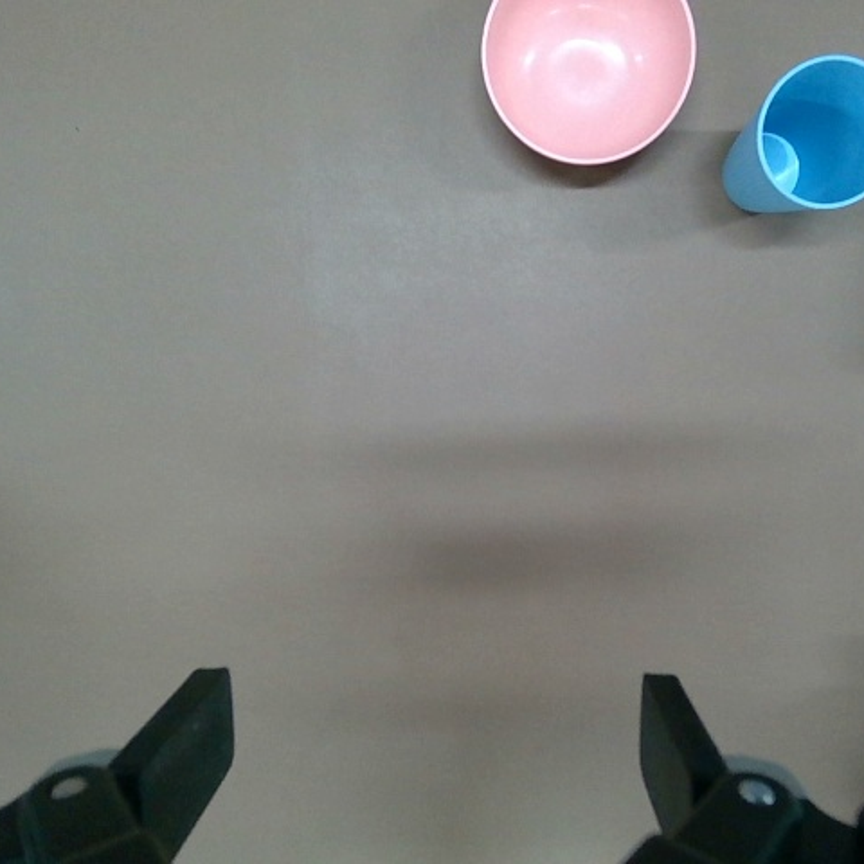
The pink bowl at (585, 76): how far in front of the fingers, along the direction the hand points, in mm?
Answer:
345 mm
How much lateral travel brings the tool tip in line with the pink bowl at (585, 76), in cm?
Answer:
8.1 cm right
